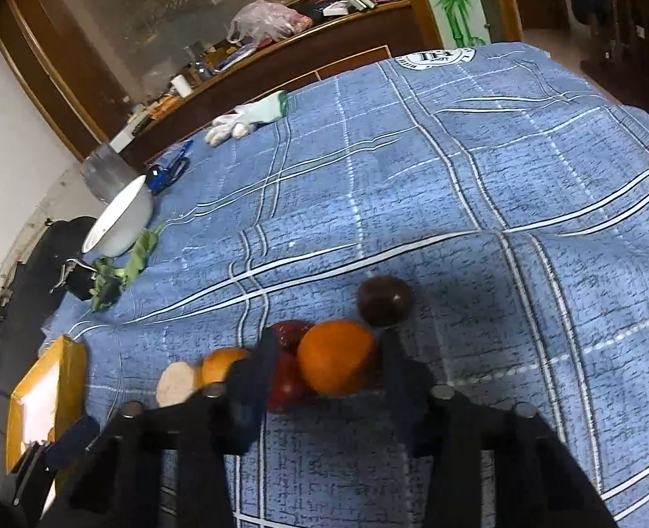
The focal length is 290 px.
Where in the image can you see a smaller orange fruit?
[222,364]

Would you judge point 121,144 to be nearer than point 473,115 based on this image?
No

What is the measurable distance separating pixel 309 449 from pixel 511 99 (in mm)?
306

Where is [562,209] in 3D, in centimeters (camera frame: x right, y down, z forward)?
(14.3, -3.3, 12.6)

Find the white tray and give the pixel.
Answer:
(67,355)

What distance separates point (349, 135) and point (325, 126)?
51mm

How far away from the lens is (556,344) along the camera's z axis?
0.089 metres

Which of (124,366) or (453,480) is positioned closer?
(453,480)

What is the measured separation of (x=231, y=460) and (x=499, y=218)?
0.666 ft

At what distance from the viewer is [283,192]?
252 millimetres

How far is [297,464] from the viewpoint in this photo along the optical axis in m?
0.112

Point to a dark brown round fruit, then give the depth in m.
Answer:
(384, 300), 0.129 m

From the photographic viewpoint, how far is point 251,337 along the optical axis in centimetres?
16.6

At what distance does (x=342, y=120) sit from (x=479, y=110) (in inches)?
5.93

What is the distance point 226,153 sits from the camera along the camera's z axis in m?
0.377

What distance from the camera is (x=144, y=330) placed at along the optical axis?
207 millimetres

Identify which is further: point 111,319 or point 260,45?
point 260,45

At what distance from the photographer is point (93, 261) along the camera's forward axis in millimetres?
339

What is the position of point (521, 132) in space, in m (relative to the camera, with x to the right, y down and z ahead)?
(0.145, -0.097, 0.159)

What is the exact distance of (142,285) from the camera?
0.251 meters
